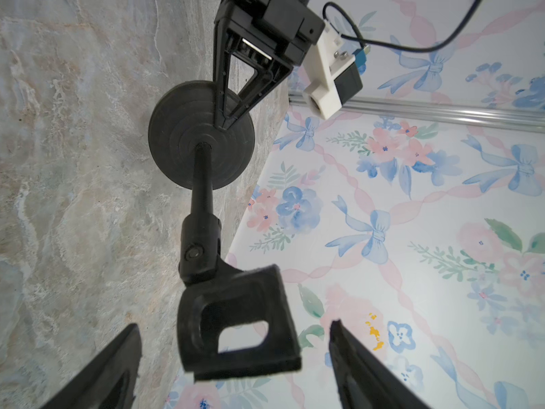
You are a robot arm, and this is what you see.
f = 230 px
Prompt: From where this photo was taken, how far away is the spot at 361,356? Answer in cm. Digits only.
Response: 8.2

Prompt: Give the depth of the spot at 251,168 relative to the camera. Answer in cm. Digits only.
Response: 65.6

Prompt: Quick one: depth of the spot at 245,109? Answer in cm. Digits only.
Response: 21.6

Prompt: If you measured straight from the spot at 235,24 to the spot at 98,345 with a ruler, what would you get? Answer in cm. Digits only.
Response: 40.9

Prompt: camera to the spot at 50,54 distance pls
Answer in cm. Digits only.
Response: 17.4

